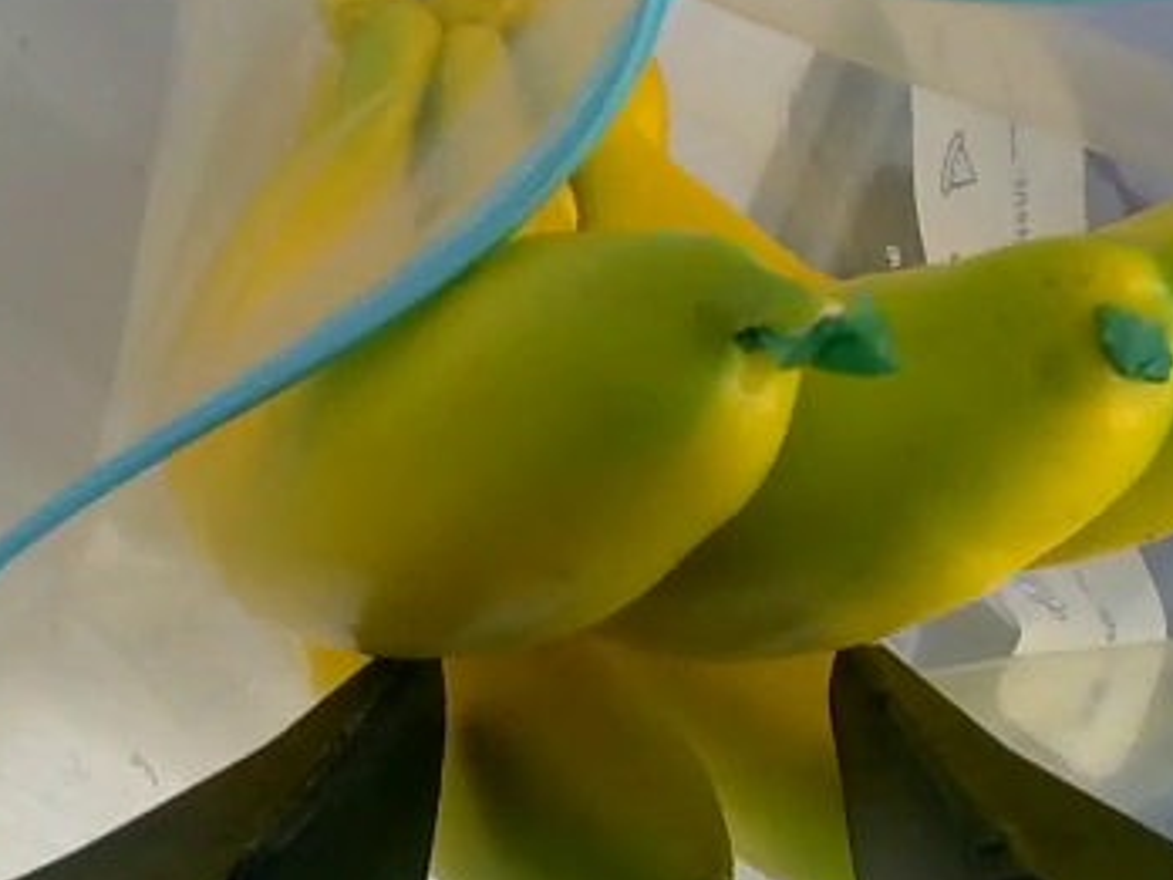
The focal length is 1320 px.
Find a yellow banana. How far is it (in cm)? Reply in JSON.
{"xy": [915, 487], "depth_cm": 11.9}
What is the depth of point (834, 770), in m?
0.14
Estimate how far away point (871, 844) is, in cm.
12.5
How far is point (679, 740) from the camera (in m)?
0.14
